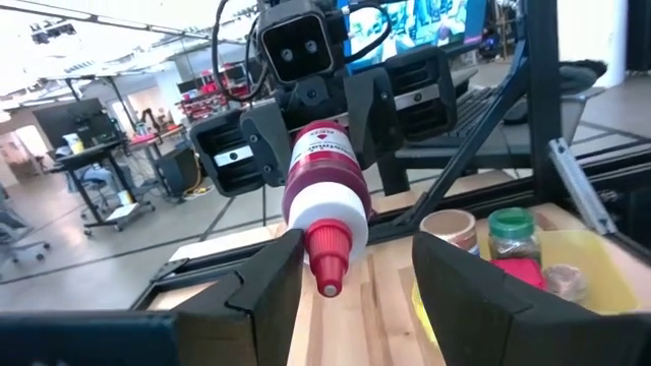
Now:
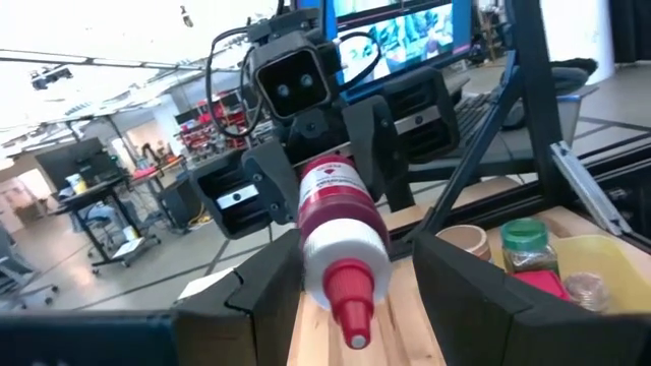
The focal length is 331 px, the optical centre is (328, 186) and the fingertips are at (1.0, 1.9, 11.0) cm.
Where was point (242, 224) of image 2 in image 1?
[237, 183]
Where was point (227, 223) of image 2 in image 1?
[222, 180]
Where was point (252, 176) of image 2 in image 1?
[249, 137]
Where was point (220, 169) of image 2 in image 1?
[219, 126]
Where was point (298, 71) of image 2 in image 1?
[304, 37]
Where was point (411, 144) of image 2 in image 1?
[408, 122]
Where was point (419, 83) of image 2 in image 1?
[423, 60]
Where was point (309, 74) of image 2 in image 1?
[315, 41]
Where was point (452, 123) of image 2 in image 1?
[450, 104]
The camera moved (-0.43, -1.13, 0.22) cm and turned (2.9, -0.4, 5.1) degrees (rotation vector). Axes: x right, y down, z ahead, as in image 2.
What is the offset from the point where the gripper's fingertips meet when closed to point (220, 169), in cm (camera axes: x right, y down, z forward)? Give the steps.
Match in image 1: (219, 126)
Lens distortion: small
With the camera's turn undone = (219, 126) rotated by (-2.9, 0.4, -5.1) degrees = (218, 153)
Shift in y = 153 - 169 = -16 px
Pixels from centre = 153 - 186 = -33 px
Depth = (focal length * move down - pixels from centre * move ahead) / shift = (331 * (-1.13) - (-33) * 0.22) / (-16) = (-374.03 - (-7.26)) / (-16) = -366.77 / (-16) = 22.9 cm
Right of the camera = (x - centre x) * depth / focal length = (220 - 328) * 22.9 / 331 = -7.5 cm
Down from the camera = (y - centre y) * depth / focal length = (169 - 186) * 22.9 / 331 = -1.2 cm
From the fingertips = (right, down, depth) - fingertips = (-7.5, -1.2, 22.9) - (1.0, 1.9, 11.0) = (-8.5, -3.1, 11.9) cm
If I closed now, would that point be between the fingertips? no
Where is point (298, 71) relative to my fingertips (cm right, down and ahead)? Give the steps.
Match in image 1: (304, 37)
Lens distortion: small, but the parallax is too slight for a reliable depth
Depth ~ 22.7 cm
Right of the camera = (x - centre x) * depth / focal length = (298 - 328) * 22.7 / 331 = -2.1 cm
Down from the camera = (y - centre y) * depth / focal length = (71 - 186) * 22.7 / 331 = -7.9 cm
From the fingertips = (right, down, depth) - fingertips = (-2.1, -7.9, 22.7) - (1.0, 1.9, 11.0) = (-3.1, -9.8, 11.7) cm
If I closed now, would that point be between the fingertips? no
